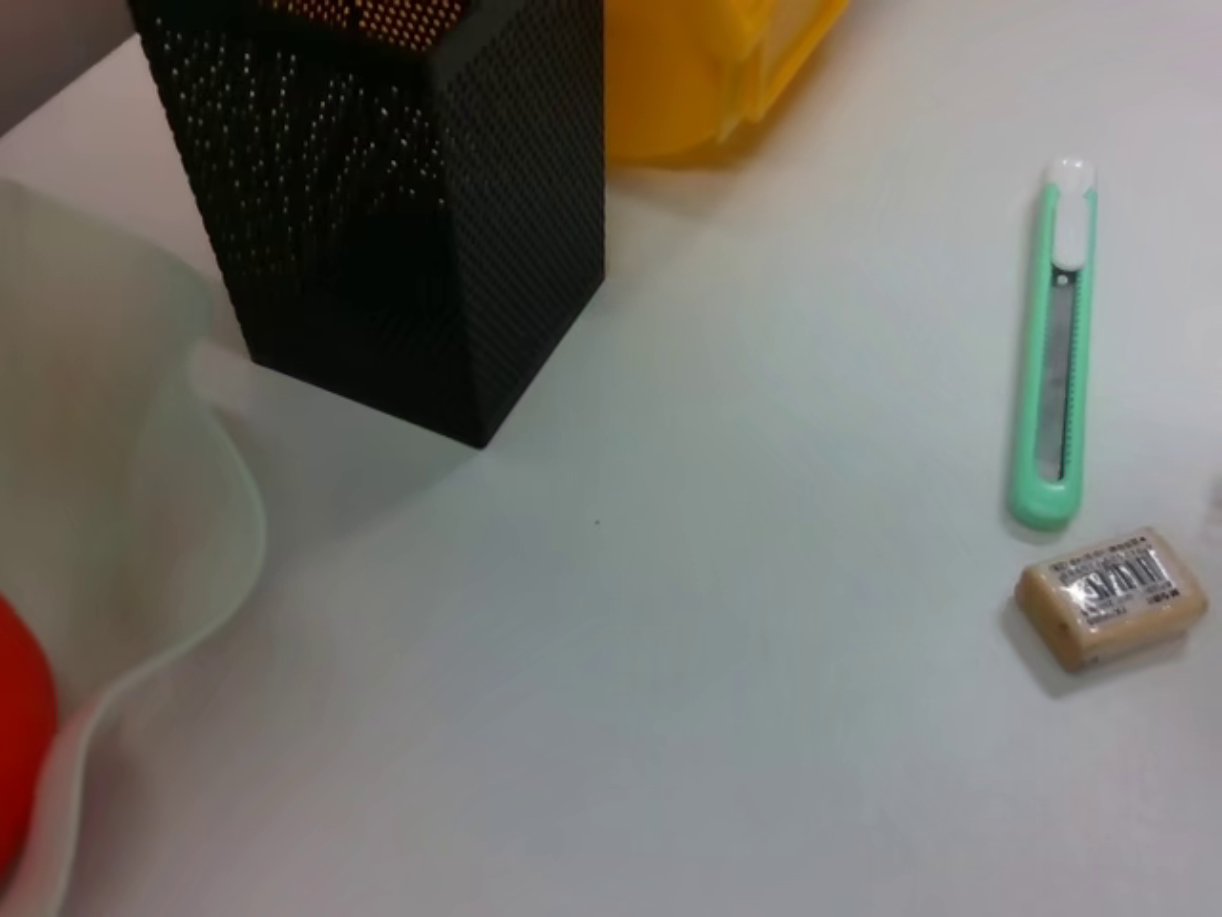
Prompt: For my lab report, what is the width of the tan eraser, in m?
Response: 0.023m.

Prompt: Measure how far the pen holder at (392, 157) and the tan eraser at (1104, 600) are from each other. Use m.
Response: 0.170m.

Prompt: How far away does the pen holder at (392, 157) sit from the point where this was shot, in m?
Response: 0.224m.

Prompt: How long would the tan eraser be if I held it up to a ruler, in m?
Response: 0.034m.

